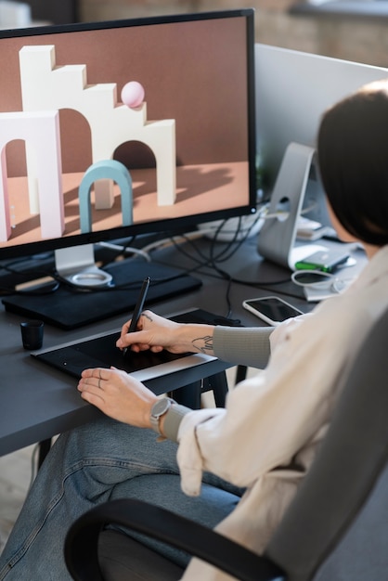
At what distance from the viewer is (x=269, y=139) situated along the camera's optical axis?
210 cm

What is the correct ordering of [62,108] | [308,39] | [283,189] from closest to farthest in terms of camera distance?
[62,108], [283,189], [308,39]

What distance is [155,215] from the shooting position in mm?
1771

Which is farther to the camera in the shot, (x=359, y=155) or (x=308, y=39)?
(x=308, y=39)

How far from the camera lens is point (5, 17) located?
4.46 meters

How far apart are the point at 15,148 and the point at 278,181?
65 cm

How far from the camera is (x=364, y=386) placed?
0.90 m

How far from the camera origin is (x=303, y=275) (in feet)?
6.13

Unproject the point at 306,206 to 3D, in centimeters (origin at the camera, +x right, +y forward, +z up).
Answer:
(28, 205, 21)

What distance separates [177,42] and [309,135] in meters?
0.42

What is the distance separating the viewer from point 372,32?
436 cm

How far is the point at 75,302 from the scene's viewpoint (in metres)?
1.70

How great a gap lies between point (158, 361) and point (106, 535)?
32 cm

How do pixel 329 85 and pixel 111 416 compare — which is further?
pixel 329 85

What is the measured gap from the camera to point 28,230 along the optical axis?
5.35 ft

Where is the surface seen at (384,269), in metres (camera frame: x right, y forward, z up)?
(0.23, 1.00, 0.03)

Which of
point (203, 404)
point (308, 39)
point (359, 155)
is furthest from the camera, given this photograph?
point (308, 39)

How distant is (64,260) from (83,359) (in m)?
0.44

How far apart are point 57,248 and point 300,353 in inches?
31.9

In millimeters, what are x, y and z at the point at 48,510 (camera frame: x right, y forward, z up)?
(-243, 1397, -369)

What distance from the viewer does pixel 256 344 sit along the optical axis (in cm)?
145

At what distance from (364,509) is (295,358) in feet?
0.62

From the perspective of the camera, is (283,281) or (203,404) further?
(203,404)
